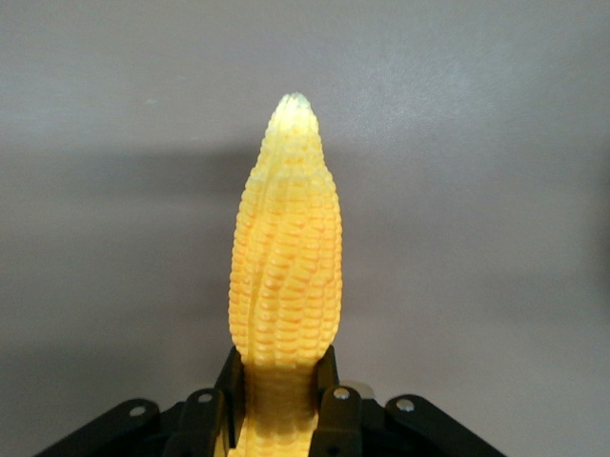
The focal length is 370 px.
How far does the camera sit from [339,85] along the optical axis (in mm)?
206

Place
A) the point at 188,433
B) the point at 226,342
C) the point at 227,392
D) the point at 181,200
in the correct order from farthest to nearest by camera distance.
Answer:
the point at 226,342
the point at 181,200
the point at 227,392
the point at 188,433

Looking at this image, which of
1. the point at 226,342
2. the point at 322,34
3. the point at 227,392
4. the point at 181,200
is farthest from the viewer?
the point at 226,342

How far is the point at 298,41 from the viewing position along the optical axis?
0.201m

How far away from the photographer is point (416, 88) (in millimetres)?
205

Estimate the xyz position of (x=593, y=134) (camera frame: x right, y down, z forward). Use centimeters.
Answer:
(16.2, -5.4, 20.7)

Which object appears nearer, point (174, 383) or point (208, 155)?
point (208, 155)

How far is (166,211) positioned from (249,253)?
11.0 cm

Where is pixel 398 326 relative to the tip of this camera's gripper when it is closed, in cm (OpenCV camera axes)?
(7.1, 0.4, 7.9)

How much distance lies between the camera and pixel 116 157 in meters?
0.222

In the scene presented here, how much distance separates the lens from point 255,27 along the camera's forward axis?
200 mm

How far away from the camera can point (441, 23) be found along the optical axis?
0.196 meters

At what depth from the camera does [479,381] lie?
25.1 cm

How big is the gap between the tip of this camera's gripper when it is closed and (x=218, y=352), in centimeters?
10.6

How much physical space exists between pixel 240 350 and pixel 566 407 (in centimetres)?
24.6

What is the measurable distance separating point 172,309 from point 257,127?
0.134 m

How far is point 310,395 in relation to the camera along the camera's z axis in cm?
14.2

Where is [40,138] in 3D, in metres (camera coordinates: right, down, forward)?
(-0.161, -0.055, 0.221)

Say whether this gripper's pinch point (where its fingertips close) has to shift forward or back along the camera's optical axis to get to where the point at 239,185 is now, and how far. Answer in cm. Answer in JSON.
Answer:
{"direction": "forward", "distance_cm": 6.0}

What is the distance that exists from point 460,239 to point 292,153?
0.136 m

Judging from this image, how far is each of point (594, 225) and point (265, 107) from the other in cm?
20.8

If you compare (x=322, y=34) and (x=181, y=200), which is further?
(x=181, y=200)

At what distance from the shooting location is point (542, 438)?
0.858 ft

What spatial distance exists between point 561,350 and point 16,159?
370 millimetres

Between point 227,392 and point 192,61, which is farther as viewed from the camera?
point 192,61

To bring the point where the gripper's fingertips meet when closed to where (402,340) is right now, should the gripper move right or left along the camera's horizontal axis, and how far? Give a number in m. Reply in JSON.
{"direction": "right", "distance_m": 0.074}

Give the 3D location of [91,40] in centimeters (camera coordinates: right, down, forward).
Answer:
(-12.2, -10.7, 20.6)
